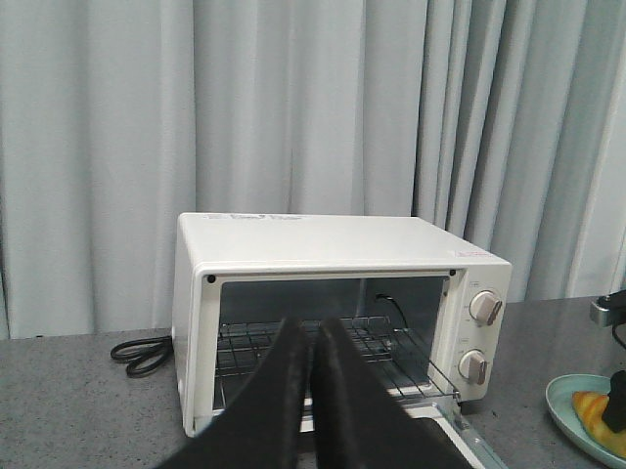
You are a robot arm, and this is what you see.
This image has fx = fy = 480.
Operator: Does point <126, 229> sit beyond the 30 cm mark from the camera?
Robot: yes
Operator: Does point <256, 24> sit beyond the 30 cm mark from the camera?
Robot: yes
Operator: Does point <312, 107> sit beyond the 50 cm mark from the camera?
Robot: yes
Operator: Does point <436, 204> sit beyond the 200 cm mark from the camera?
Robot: no
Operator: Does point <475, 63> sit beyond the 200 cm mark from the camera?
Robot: no
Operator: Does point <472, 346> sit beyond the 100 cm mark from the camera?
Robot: no
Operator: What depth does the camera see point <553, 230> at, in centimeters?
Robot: 98.3
